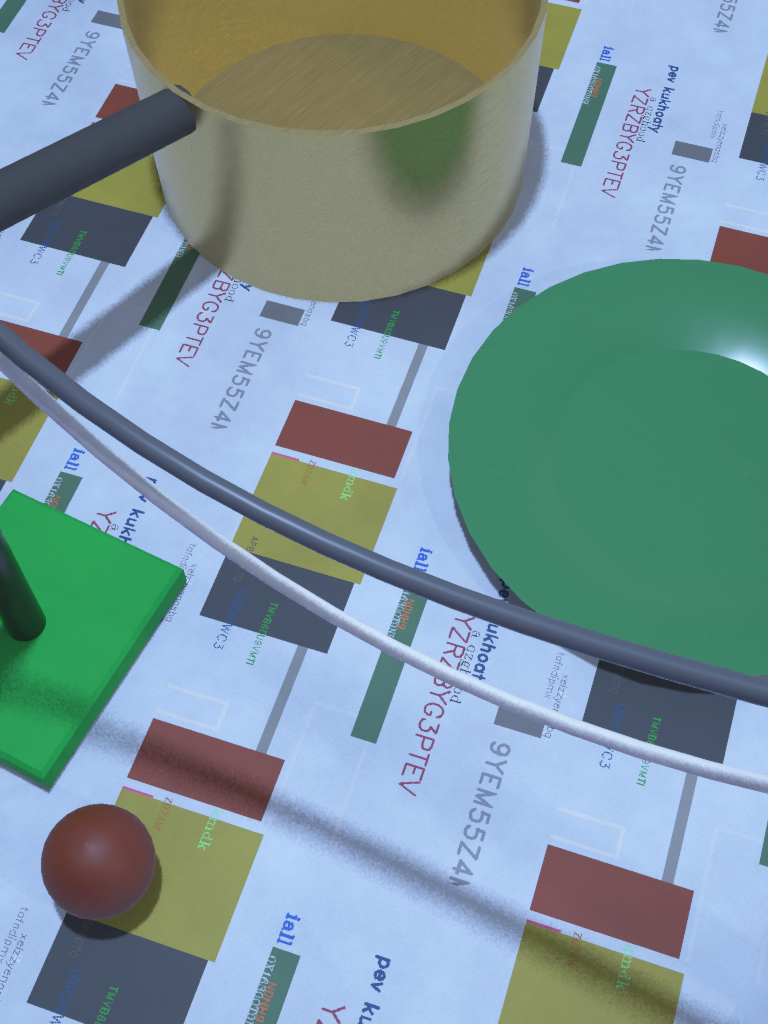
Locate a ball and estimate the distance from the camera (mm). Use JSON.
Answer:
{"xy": [98, 861], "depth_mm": 499}

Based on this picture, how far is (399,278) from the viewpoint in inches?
26.49

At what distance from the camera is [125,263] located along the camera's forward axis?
696 mm

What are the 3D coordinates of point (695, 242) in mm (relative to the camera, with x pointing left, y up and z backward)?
(-159, 138, -699)

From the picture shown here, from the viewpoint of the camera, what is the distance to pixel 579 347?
25.77 inches

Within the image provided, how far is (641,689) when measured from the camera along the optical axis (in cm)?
57.5

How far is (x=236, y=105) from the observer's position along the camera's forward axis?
747 mm

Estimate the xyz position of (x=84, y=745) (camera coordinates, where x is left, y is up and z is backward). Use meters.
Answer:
(0.124, -0.097, -0.565)

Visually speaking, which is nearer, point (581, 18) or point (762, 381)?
point (762, 381)

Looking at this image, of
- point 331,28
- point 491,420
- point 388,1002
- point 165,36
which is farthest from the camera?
point 331,28

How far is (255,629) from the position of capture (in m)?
0.59

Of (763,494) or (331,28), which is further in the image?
(331,28)

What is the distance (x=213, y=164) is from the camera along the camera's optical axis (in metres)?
0.62

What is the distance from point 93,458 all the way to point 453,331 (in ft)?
0.61

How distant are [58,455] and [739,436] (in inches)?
12.49

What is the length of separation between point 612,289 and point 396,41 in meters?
0.21

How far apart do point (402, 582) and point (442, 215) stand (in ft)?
1.08

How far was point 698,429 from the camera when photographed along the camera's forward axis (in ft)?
2.09
